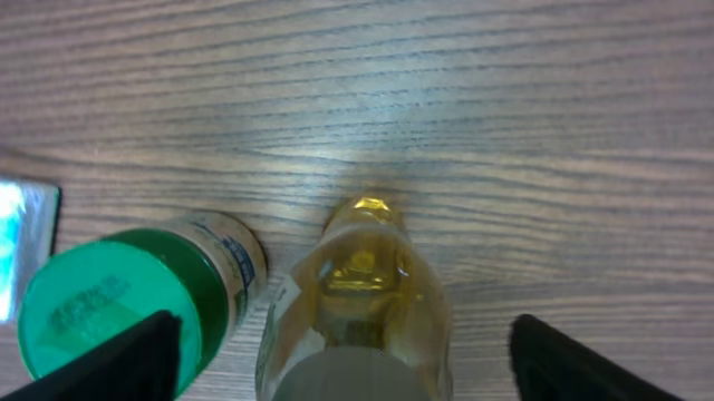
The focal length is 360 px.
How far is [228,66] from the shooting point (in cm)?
19.7

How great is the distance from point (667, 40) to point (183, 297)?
0.854 ft

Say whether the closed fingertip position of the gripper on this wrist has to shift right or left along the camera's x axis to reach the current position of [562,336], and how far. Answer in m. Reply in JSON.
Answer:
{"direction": "right", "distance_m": 0.045}

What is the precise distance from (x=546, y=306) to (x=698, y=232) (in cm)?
9.0

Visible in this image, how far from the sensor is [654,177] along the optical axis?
0.634ft

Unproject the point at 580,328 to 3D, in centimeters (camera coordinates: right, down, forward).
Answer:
(12.7, 7.3, 20.1)

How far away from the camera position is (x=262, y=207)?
20.2 cm

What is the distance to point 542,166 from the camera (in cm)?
19.5

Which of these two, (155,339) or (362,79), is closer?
(155,339)

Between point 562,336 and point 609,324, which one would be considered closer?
point 562,336

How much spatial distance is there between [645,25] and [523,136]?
0.084 meters

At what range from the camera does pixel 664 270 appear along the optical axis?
197mm

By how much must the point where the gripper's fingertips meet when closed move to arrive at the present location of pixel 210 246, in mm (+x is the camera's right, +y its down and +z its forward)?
(-60, -15, 56)

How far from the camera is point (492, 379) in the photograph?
20.5 cm

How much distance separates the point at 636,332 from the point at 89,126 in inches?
12.91

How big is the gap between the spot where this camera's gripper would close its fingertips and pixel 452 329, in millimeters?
129

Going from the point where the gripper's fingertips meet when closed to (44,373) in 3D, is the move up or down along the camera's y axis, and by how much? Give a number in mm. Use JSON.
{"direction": "down", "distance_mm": 26}

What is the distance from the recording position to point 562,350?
0.073 metres

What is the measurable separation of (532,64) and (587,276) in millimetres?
120

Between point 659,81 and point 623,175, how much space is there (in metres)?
0.052

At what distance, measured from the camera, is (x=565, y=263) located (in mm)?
198

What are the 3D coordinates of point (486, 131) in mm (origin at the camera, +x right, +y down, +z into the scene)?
(72, -36, 195)

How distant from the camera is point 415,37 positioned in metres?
0.193

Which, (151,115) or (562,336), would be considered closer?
(562,336)

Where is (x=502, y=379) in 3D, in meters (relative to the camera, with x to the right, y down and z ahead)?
(0.085, 0.103, 0.205)
